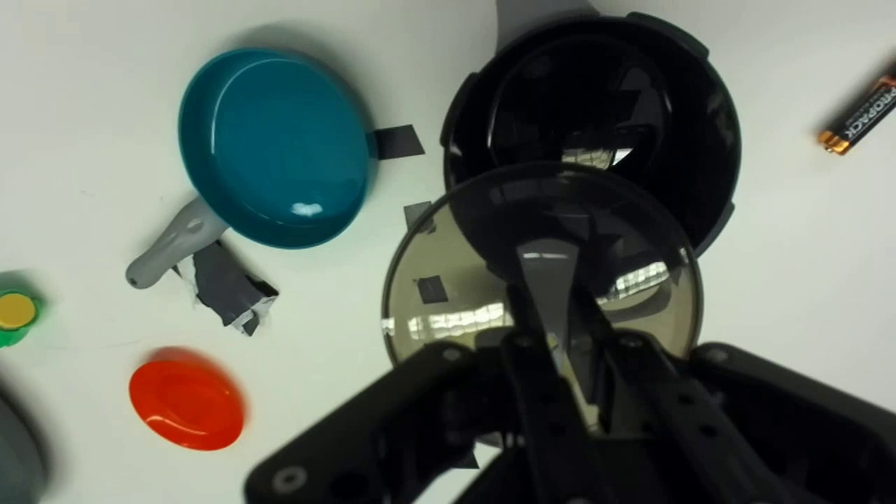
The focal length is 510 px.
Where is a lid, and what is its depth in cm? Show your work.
Location: (185, 396)
Edges: (133, 407), (242, 403)
Size in pixels = sqrt((242 - 133)^2 + (407 - 403)^2) = 109 px
Actual size: about 9.4 cm
Distance = focal length * actual size / size in pixels = 510 * 9.4 / 109 = 44.0 cm
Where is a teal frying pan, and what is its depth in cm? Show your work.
Location: (278, 151)
Edges: (183, 159), (355, 215)
Size in pixels = sqrt((355 - 183)^2 + (215 - 159)^2) = 181 px
Actual size: about 10.4 cm
Distance = focal length * actual size / size in pixels = 510 * 10.4 / 181 = 29.3 cm
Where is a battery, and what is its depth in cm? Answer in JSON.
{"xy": [876, 103], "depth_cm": 23.1}
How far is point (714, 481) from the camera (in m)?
0.07
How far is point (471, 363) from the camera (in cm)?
11.9
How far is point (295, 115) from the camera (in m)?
0.29
